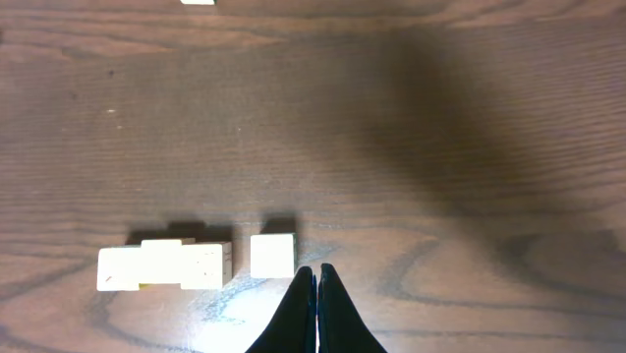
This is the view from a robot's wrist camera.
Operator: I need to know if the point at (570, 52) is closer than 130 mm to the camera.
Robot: No
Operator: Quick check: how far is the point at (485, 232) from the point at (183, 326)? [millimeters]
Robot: Roughly 250 mm in a straight line.
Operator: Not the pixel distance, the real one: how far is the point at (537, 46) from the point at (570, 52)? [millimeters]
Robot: It comes to 28 mm.
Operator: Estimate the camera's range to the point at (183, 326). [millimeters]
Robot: 249 mm, roughly.
